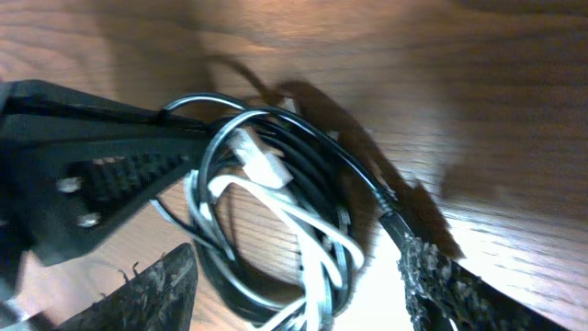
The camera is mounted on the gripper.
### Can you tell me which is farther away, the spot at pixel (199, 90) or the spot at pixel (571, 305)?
The spot at pixel (199, 90).

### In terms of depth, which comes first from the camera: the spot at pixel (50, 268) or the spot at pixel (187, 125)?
The spot at pixel (187, 125).

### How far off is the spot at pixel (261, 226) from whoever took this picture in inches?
6.3 inches.

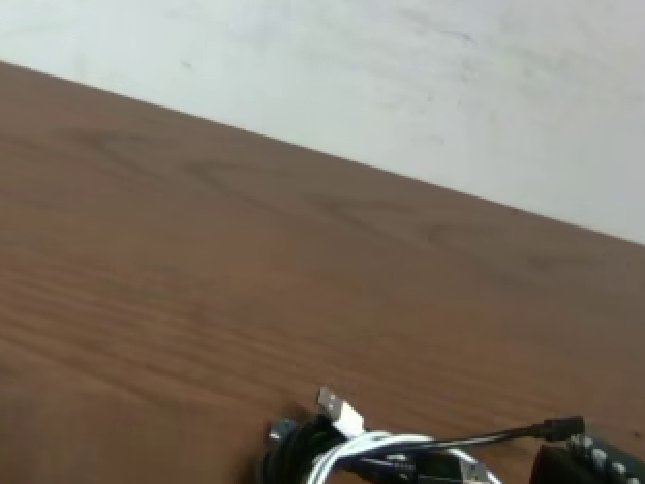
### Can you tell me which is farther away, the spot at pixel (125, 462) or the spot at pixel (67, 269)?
The spot at pixel (67, 269).

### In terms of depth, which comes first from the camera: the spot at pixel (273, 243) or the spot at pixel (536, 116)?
The spot at pixel (273, 243).

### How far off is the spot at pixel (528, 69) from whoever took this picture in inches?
24.0 inches.

